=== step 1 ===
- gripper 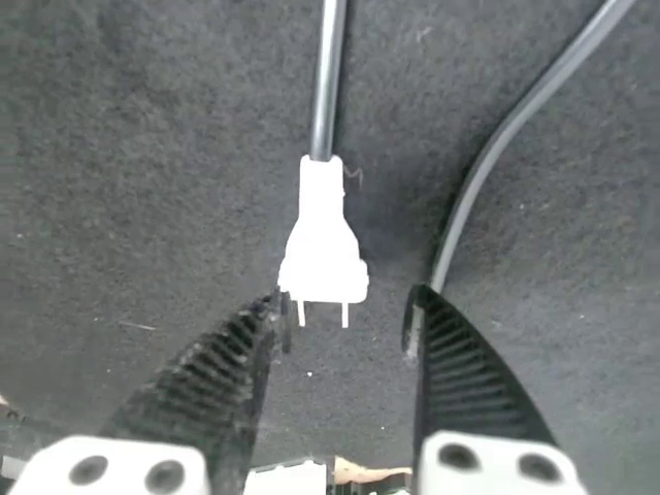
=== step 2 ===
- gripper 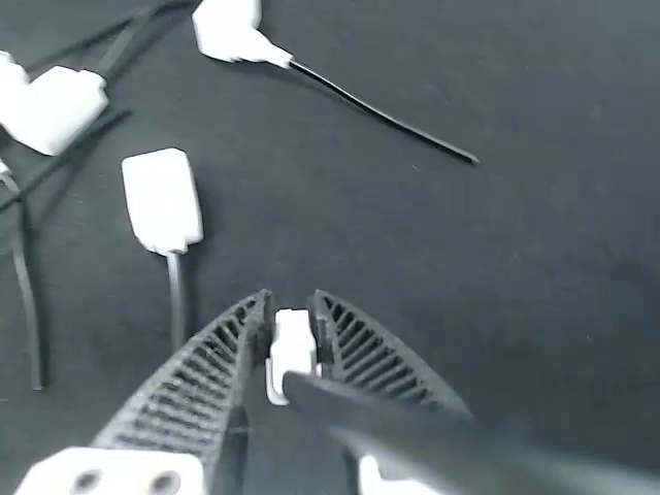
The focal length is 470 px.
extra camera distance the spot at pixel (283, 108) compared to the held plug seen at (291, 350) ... 17 centimeters
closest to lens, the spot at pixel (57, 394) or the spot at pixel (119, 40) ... The spot at pixel (57, 394)
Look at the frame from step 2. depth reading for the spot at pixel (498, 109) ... 28 centimeters
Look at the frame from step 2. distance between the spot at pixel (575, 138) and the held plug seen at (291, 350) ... 23 centimeters
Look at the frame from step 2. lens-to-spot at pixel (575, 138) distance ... 27 centimeters
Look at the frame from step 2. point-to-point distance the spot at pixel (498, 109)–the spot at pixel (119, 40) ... 24 centimeters
